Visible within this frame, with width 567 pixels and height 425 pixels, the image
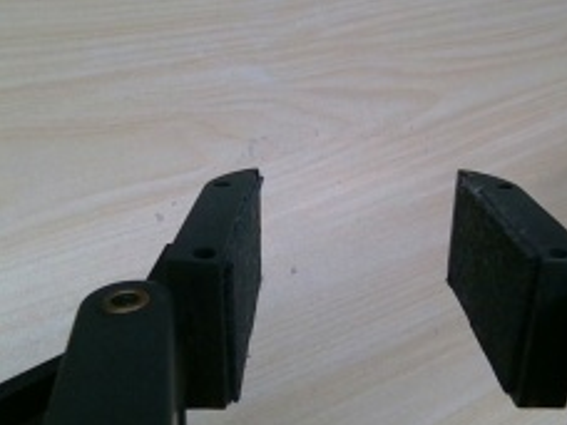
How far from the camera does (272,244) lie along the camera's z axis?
20.4 cm

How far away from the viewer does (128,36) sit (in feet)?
0.83

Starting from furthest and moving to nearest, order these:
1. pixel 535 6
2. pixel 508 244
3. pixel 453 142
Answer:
pixel 535 6 > pixel 453 142 > pixel 508 244

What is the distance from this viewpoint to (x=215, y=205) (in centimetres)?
9.8

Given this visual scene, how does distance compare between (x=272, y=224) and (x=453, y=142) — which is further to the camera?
(x=453, y=142)

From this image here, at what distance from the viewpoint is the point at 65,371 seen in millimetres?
63

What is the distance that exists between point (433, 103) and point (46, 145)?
0.18 meters

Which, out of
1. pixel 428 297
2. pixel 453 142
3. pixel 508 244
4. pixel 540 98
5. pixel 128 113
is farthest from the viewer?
pixel 540 98

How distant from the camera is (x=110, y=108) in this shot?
0.23 meters

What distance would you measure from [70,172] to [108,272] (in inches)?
1.76

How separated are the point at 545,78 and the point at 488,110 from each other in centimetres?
5.5

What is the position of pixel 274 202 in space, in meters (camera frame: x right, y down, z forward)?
(-0.003, -0.004, 0.216)

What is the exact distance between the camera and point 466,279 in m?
0.11

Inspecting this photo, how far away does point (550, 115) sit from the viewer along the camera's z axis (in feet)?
0.91

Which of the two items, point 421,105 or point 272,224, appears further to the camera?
point 421,105

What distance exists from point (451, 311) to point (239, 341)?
13.5cm

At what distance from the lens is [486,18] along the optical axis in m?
0.32

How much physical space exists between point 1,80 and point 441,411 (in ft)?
0.69

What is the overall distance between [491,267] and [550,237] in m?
0.01

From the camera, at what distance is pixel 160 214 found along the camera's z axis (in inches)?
8.00

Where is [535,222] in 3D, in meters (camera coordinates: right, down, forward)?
(0.042, 0.002, 0.086)

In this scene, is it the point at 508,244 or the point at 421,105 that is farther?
the point at 421,105

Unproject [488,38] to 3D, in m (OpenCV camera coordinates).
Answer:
(0.119, -0.101, 0.305)
